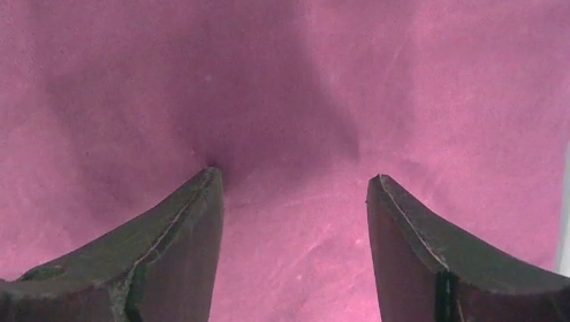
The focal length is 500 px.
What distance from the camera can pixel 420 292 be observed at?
0.085 metres

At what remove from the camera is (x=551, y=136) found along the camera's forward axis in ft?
0.612

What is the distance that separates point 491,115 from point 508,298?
0.138 m

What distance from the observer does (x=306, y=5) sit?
14.0cm

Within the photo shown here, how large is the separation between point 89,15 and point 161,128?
0.036m

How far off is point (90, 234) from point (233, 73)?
0.065 meters

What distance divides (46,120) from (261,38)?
62mm

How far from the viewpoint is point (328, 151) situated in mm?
163

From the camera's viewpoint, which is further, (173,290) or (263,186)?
(263,186)

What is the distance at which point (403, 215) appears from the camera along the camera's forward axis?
105mm

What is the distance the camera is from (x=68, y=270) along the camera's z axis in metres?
0.078

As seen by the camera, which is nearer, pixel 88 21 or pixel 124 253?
pixel 124 253

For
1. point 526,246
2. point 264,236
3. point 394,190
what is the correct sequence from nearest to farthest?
point 394,190 → point 264,236 → point 526,246

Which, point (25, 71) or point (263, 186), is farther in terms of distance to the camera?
point (263, 186)

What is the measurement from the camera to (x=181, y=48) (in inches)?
5.38

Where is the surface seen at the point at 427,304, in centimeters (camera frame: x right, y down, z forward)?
(2.3, 2.3, 8.1)

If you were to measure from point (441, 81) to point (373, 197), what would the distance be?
0.179 feet

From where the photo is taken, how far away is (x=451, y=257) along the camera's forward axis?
83 millimetres

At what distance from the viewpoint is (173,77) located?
140 mm

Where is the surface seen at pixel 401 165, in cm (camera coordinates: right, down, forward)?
(4.1, 0.1, 17.4)

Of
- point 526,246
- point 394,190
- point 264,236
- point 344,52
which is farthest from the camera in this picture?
point 526,246

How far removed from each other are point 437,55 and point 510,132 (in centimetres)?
4.6

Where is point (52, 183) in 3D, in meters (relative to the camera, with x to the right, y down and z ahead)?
(-0.065, 0.006, 0.143)
